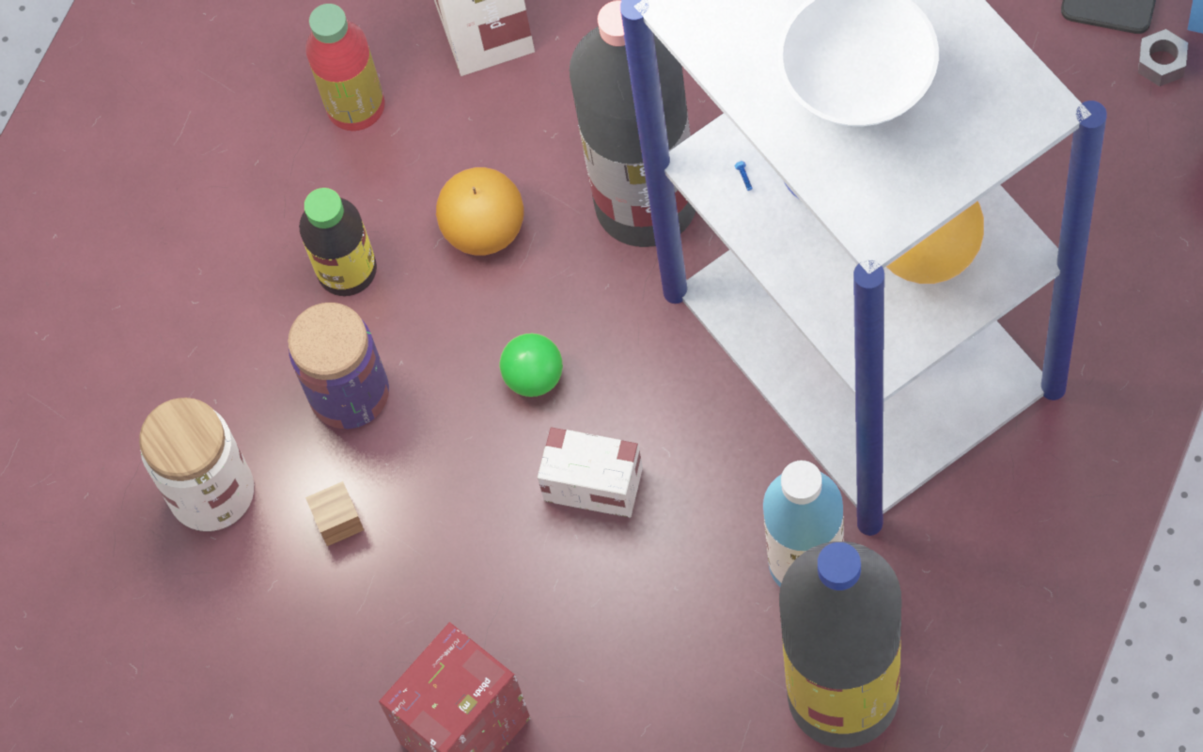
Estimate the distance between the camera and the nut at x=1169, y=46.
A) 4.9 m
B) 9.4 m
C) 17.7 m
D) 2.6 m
D)
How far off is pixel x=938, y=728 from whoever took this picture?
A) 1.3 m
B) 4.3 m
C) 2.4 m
C)
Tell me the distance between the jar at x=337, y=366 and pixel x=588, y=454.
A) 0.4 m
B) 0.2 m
B)
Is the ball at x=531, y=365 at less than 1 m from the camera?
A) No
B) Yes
A)
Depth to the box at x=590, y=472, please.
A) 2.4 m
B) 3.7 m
A)
